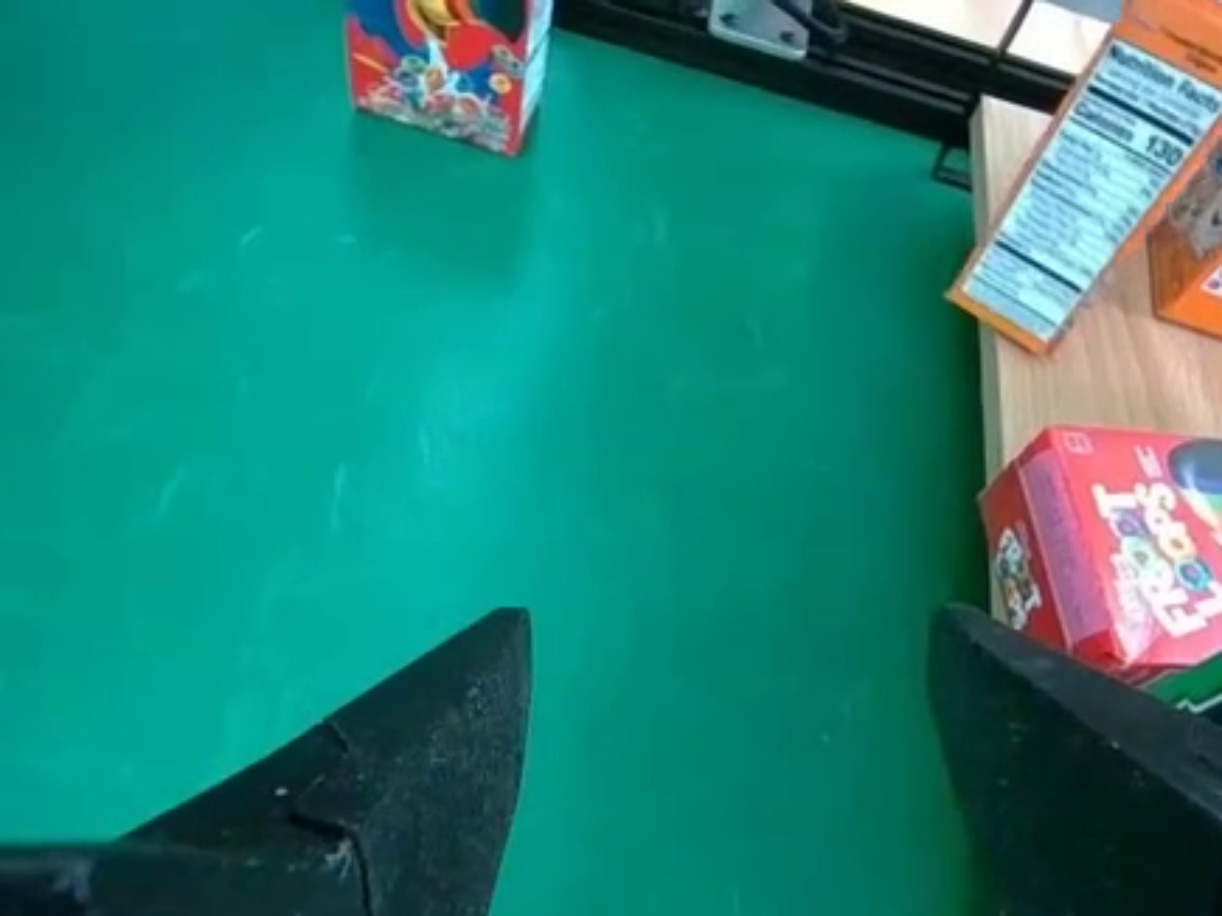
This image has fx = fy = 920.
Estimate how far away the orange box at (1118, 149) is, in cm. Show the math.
Physical size ≈ 4.1 cm
Edges: (1059, 110), (1176, 188)
Apparent size = √((1176 − 1059)² + (188 − 110)²) = 141 px
Depth = focal length × physical size ÷ apparent size = 920 × 4.1 ÷ 141 = 26.8 cm
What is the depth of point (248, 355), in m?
0.312
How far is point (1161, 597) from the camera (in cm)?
23.2
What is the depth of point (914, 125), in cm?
46.0
